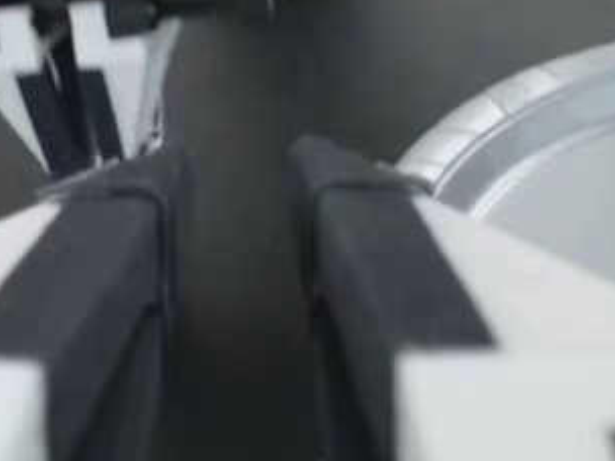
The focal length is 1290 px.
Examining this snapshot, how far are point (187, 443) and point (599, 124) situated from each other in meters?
0.197

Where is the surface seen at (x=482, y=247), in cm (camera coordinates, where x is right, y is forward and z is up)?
(1.2, 8.9, -0.1)

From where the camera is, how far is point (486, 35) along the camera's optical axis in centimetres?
54.7

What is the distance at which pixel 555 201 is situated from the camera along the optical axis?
467 mm

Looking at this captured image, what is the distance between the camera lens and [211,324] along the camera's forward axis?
450mm

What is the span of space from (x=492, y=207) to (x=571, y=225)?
29 millimetres

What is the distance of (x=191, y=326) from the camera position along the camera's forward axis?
451mm

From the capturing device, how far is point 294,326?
444 millimetres

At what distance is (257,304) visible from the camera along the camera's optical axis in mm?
454

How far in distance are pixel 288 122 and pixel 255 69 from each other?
0.042 m

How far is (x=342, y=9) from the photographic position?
581 mm

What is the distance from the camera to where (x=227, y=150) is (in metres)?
0.519

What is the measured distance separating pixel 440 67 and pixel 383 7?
56 millimetres

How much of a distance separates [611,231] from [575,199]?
2.0cm

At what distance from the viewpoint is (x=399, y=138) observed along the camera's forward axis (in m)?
0.507

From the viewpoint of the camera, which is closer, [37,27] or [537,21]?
[37,27]

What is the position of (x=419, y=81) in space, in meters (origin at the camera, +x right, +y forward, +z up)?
(0.046, 0.531, 0.061)

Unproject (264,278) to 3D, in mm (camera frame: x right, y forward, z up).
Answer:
(-16, 463, -17)

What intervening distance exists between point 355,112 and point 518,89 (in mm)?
67

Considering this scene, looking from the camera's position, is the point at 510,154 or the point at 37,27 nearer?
the point at 37,27
